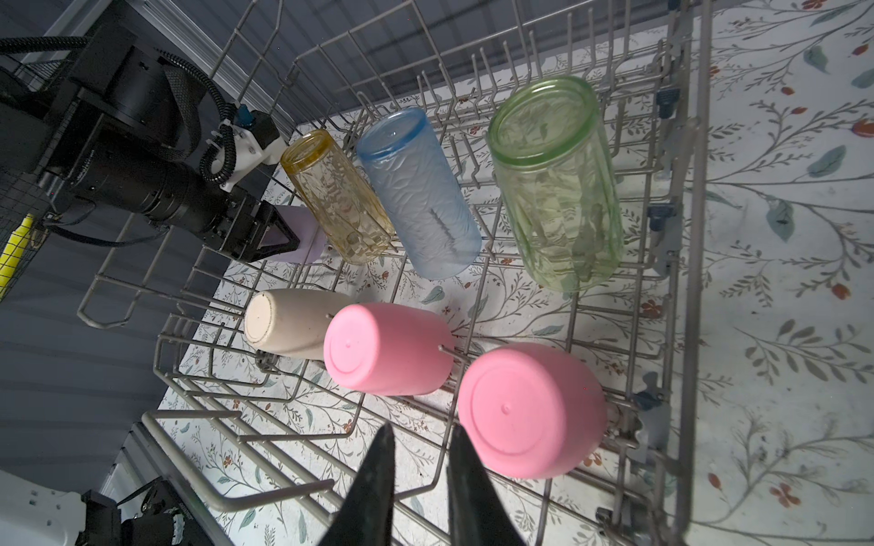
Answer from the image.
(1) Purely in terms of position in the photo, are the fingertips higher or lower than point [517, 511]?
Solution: higher
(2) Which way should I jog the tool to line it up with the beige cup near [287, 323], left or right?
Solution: left
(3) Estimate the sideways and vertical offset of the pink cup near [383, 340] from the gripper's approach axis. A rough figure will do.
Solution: 3 centimeters left / 5 centimeters down
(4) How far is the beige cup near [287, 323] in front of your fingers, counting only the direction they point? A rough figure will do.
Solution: 18 centimeters
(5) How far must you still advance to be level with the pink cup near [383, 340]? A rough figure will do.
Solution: 11 centimeters
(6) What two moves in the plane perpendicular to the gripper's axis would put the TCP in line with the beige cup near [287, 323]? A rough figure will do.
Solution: 13 centimeters left / 9 centimeters down
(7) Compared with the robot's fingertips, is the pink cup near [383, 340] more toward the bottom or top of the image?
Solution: top
